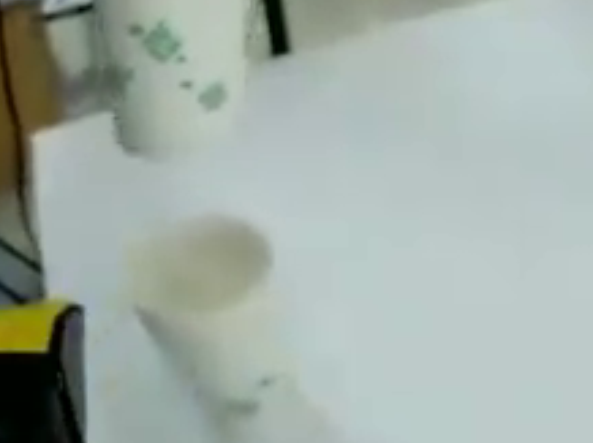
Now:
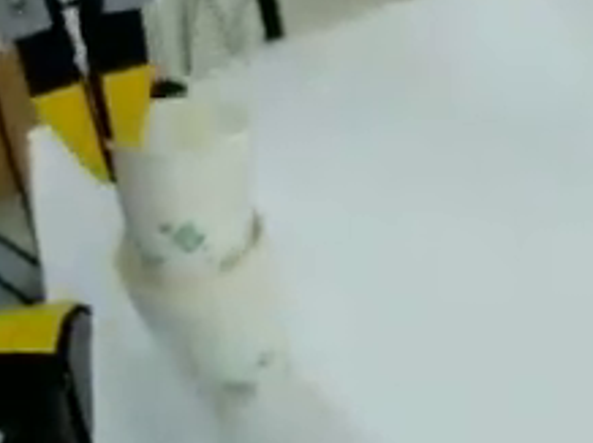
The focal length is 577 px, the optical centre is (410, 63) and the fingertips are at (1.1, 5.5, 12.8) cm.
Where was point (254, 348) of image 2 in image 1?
[258, 369]
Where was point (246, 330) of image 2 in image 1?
[250, 351]
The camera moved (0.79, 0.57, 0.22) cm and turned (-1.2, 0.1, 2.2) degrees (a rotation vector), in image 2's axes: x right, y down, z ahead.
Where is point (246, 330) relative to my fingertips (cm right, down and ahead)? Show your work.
In image 1: (250, 351)
Lens distortion: too large to triangulate
Depth ≈ 23.5 cm
Right of the camera ≈ -7.5 cm
Down from the camera ≈ 12.2 cm
Offset = (right, down, depth) − fingertips = (-7.5, 12.2, 23.5) − (1.1, 5.5, 12.8) = (-8.6, 6.7, 10.7) cm
Would the fingertips close on that exact spot? no
